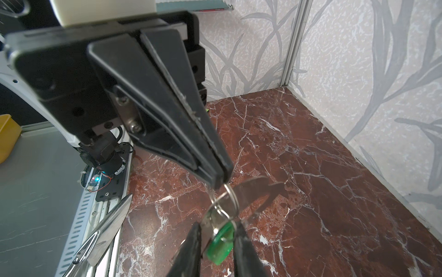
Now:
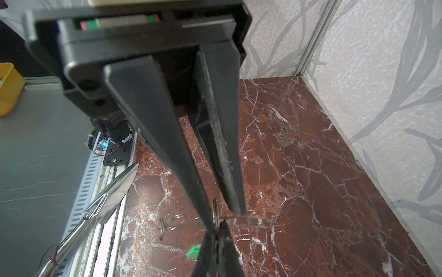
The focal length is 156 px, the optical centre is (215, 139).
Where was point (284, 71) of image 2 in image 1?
[269, 84]
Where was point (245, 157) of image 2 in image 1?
[241, 172]
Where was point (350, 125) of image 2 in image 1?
[342, 125]
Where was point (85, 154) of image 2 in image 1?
[78, 192]
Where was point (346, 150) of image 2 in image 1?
[343, 150]
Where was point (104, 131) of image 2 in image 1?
[96, 165]
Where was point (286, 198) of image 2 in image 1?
[289, 209]
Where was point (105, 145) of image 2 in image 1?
[98, 180]
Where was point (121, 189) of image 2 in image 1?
[114, 224]
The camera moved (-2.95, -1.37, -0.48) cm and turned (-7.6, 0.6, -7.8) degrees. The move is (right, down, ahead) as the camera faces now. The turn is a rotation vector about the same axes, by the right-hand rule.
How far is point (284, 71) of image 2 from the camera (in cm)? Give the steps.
Match in image 1: (269, 84)
Lens distortion: small
Corrected for the turn = (269, 84) rotated by (7.6, -0.6, 7.8) degrees = (279, 68)
Parallax in x = 279 - 284 = -5 px, too small to triangulate
Depth ≈ 78.2 cm
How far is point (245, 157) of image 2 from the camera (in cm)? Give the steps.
Match in image 1: (241, 172)
Lens distortion: small
Corrected for the turn = (241, 172) rotated by (7.6, -0.6, 7.8) degrees = (236, 154)
Parallax in x = 236 - 245 = -9 px, too small to triangulate
Depth ≈ 49.5 cm
